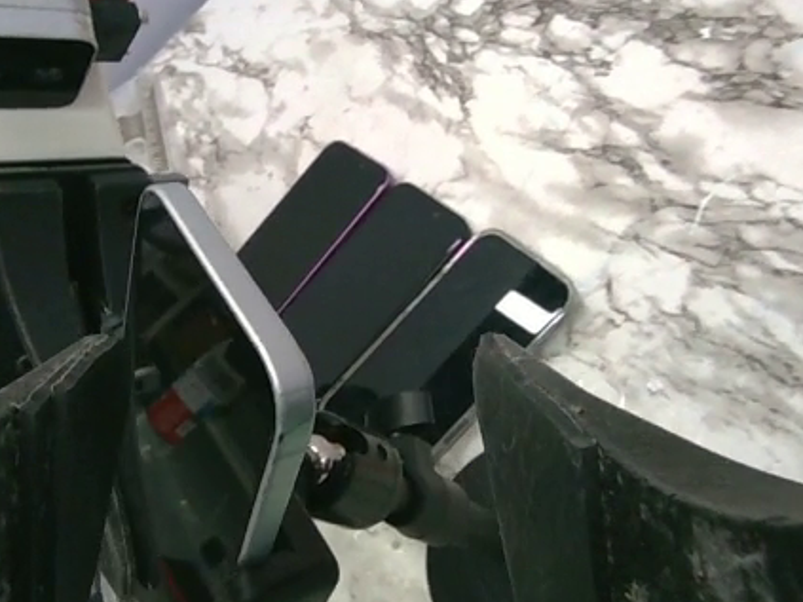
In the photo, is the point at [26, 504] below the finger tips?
Yes
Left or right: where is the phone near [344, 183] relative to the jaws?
Right
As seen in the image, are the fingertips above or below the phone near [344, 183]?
Below
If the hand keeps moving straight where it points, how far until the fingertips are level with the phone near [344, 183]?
Roughly 28.4 cm
